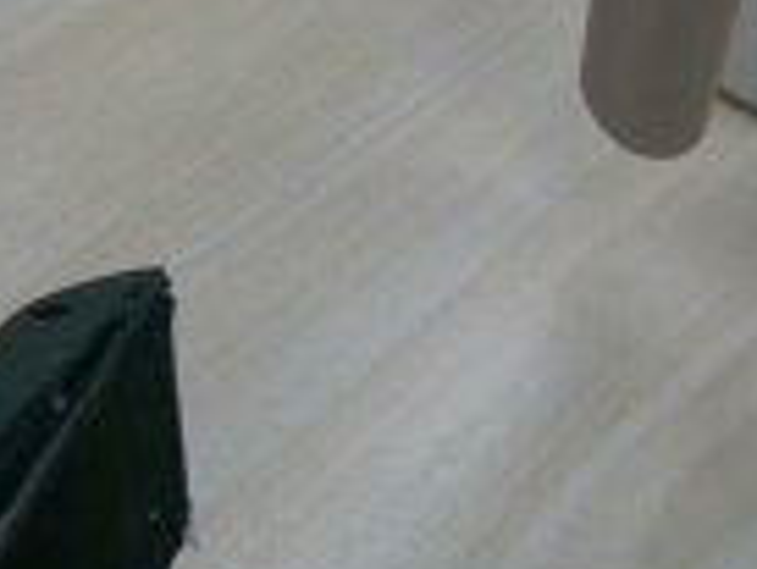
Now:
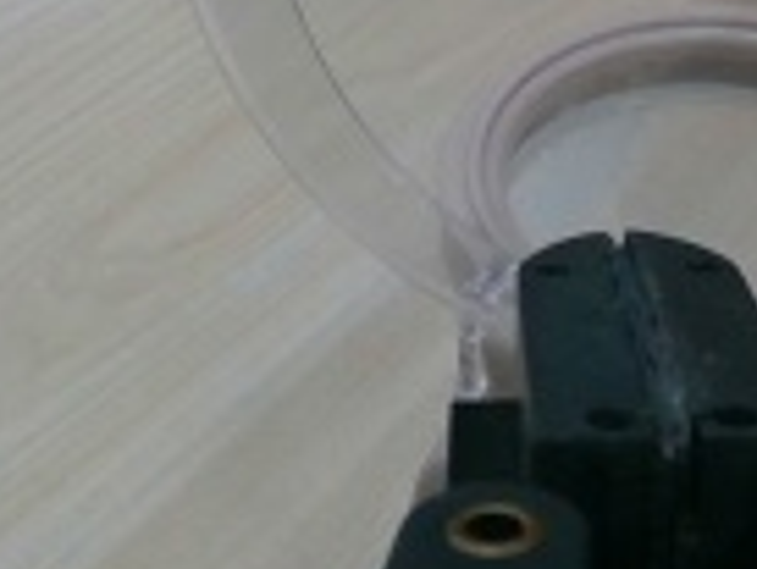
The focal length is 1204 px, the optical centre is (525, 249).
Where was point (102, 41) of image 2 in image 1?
out of view
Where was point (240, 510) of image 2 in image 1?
out of view
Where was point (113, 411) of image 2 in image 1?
out of view
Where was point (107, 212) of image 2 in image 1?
out of view
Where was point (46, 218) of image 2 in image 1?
out of view
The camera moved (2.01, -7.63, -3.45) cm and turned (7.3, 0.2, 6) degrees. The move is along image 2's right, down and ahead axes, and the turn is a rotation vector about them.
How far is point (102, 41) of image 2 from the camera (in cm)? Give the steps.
Match in image 1: out of view, so can't triangulate
Depth: about 36.0 cm
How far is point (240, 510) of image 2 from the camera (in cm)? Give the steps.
Match in image 1: out of view, so can't triangulate
Depth: about 24.5 cm
